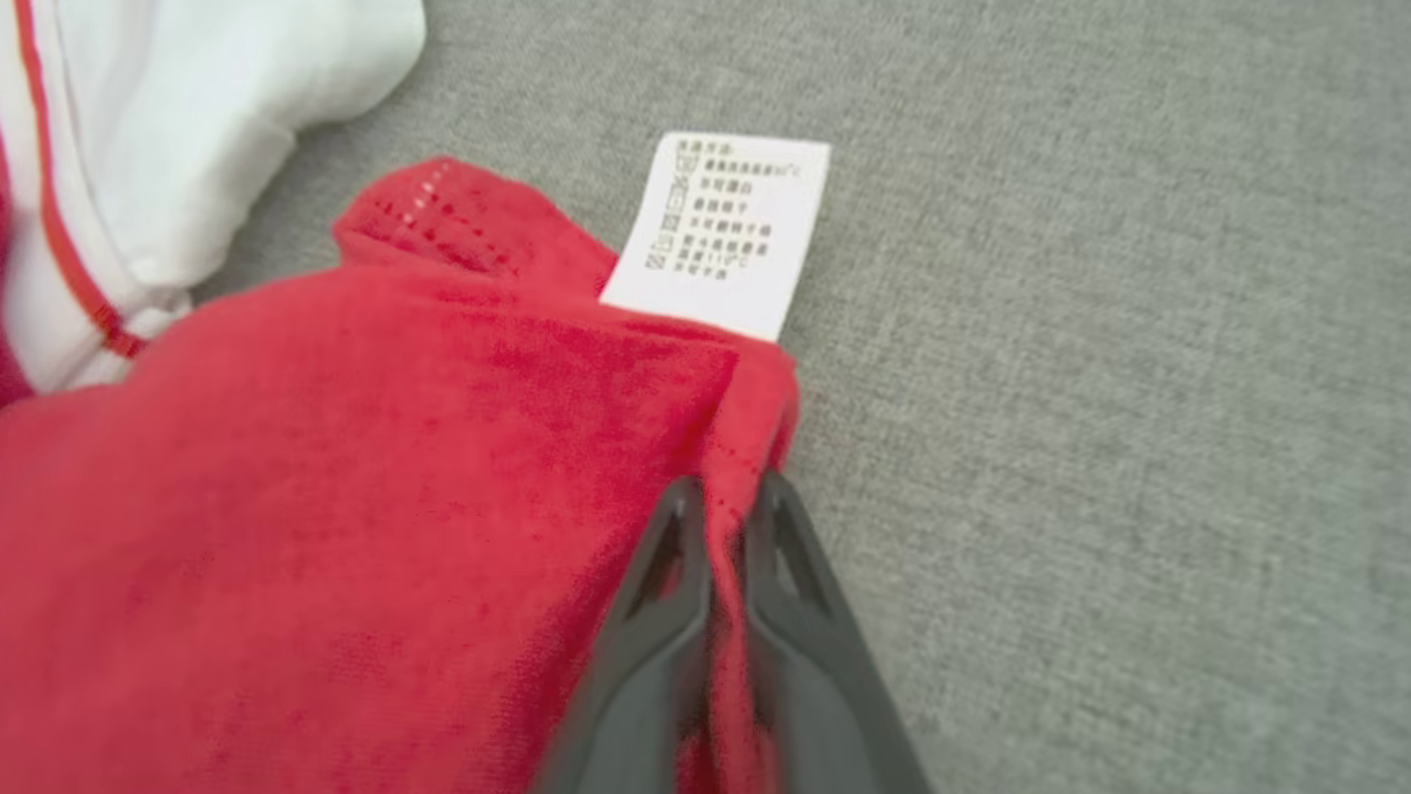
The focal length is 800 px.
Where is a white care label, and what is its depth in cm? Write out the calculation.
Position in the image: (720, 233)
Opposite edges: (641, 206), (809, 245)
Apparent size = sqrt((809 - 641)^2 + (245 - 206)^2) = 172 px
Actual size ≈ 2.5 cm
Distance from the camera = focal length * actual size / apparent size = 800 * 2.5 / 172 = 11.6 cm
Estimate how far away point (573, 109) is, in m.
0.14
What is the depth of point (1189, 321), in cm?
10.9
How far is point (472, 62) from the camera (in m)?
0.14
